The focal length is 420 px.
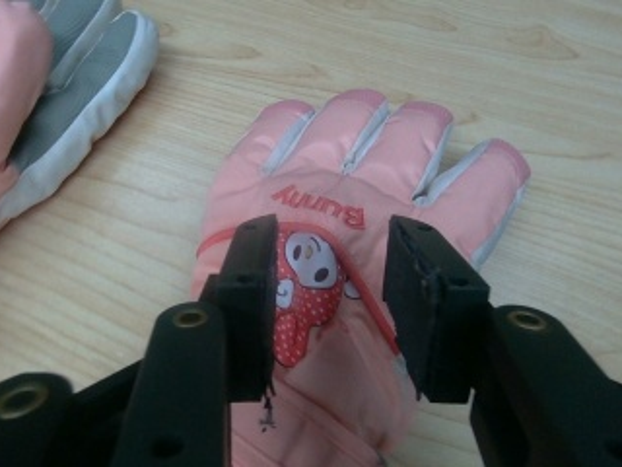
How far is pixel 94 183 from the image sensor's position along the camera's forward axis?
18.7 centimetres

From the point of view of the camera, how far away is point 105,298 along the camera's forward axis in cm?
16.7

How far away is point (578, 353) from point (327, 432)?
6.7cm

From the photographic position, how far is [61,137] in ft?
0.56

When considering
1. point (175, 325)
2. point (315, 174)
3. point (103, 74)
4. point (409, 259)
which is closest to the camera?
point (175, 325)

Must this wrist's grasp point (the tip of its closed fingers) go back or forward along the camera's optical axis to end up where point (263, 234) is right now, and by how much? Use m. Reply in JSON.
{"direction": "back", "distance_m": 0.020}

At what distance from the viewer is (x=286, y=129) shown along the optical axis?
172 mm

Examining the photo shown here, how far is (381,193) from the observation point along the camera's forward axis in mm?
154

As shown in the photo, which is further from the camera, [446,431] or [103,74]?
[103,74]

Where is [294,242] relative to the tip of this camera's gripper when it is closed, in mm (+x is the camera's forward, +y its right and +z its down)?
(16, -9, -4)

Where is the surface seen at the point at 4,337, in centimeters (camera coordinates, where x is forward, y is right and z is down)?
(15.8, -11.9, 4.1)

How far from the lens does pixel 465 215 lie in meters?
0.15

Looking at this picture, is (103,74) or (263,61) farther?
(263,61)

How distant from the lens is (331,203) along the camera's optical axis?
0.14 m

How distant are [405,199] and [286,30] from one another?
0.13 metres

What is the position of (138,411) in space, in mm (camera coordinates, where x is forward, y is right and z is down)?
(49, -21, 21)

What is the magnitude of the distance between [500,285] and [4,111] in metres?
0.21

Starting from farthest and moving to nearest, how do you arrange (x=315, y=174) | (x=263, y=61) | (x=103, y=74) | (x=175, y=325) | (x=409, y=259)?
(x=263, y=61), (x=103, y=74), (x=315, y=174), (x=409, y=259), (x=175, y=325)

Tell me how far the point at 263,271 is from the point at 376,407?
58 mm

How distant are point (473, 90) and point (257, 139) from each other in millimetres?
124

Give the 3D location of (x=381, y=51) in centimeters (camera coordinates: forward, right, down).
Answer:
(23.0, 3.8, -9.8)

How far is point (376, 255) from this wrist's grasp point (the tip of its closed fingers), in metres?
0.03

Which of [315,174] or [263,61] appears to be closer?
[315,174]

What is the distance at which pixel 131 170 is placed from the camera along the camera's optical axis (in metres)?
0.19

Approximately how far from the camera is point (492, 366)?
6.8cm

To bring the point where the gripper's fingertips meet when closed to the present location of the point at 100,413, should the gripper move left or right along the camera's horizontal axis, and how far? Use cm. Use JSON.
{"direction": "left", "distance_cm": 3.4}
